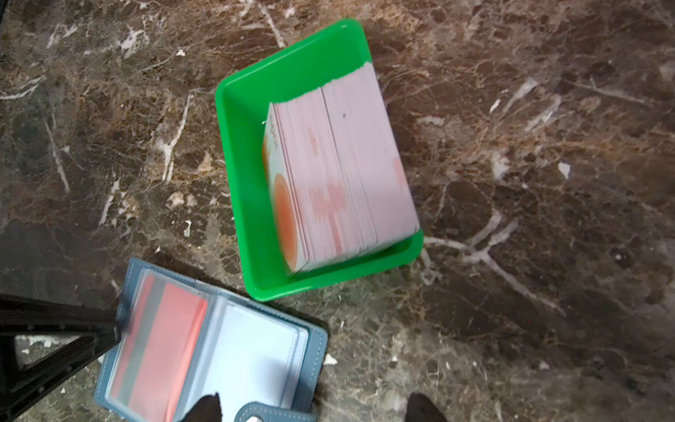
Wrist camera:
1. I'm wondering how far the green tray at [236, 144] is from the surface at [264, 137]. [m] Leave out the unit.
0.018
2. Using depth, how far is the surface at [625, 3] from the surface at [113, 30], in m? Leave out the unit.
0.394
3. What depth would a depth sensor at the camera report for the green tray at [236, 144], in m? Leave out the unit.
0.186
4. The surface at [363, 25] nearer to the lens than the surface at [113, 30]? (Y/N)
Y
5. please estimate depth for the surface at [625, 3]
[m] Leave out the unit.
0.193
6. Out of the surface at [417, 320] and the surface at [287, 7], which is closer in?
surface at [417, 320]
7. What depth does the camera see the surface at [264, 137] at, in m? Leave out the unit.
0.193
